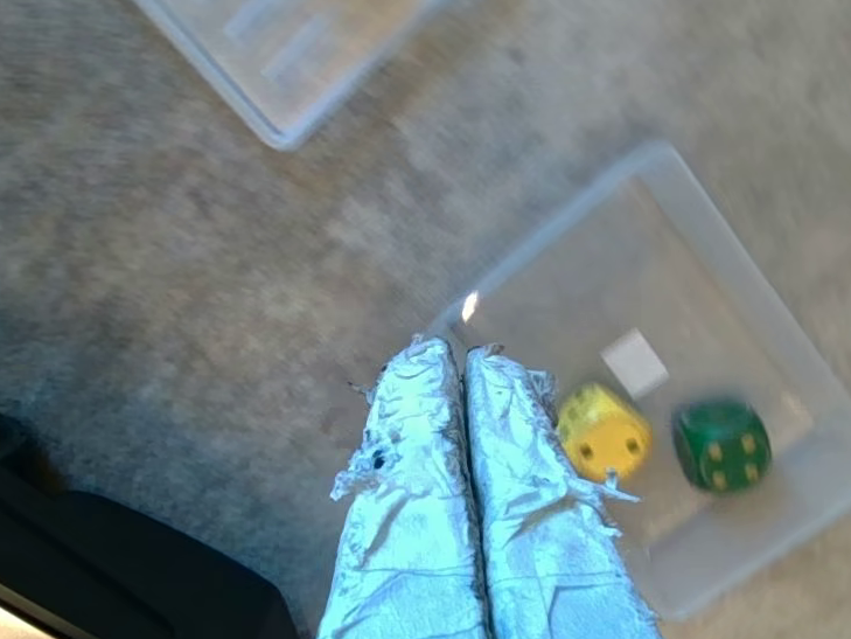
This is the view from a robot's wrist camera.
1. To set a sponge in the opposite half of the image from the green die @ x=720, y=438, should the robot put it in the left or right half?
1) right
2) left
2
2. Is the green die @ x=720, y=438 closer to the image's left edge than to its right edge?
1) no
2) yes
1
